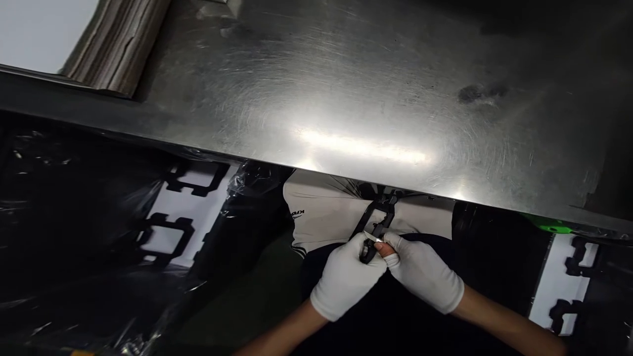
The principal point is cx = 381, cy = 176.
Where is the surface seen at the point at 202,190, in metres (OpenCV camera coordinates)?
(-0.577, 0.060, 0.521)

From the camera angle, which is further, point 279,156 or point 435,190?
point 435,190

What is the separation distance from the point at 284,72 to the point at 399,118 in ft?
0.579

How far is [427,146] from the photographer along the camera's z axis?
0.246m

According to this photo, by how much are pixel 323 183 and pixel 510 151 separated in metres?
0.375

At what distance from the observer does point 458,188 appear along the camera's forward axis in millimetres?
253

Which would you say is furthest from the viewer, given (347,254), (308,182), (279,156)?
(308,182)

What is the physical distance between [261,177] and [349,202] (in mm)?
200

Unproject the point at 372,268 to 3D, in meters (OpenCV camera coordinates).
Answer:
(-0.013, 0.172, 0.230)

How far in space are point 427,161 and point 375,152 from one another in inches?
3.20

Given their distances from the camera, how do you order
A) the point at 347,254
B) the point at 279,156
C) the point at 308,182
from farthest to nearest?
1. the point at 308,182
2. the point at 347,254
3. the point at 279,156

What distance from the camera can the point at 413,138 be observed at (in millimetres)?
243

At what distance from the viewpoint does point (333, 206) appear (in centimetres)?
36.8

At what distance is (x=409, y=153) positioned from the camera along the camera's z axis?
0.788ft

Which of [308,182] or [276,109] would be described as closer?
[276,109]

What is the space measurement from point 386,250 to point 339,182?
0.226 m

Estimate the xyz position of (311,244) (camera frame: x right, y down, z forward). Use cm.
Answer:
(-15.5, 20.0, 36.0)

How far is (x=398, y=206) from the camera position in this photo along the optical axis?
0.391m

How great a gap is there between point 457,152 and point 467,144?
22 mm

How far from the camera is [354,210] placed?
37.8cm

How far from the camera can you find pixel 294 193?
1.207ft

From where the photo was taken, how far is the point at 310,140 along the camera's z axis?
0.729 ft

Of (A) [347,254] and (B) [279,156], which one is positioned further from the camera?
(A) [347,254]
